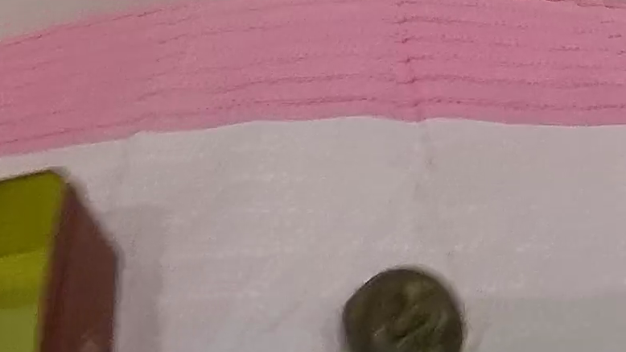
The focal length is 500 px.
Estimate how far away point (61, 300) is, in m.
0.133
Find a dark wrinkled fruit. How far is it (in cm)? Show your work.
Position in the image: (405, 324)
Opposite edges: (342, 328), (464, 328)
Size in the image = 464 − 342 = 122 px
Physical size ≈ 4.1 cm
Distance = focal length × physical size ÷ size in the image = 500 × 4.1 ÷ 122 = 16.8 cm
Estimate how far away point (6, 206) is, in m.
0.177
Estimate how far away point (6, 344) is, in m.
0.168
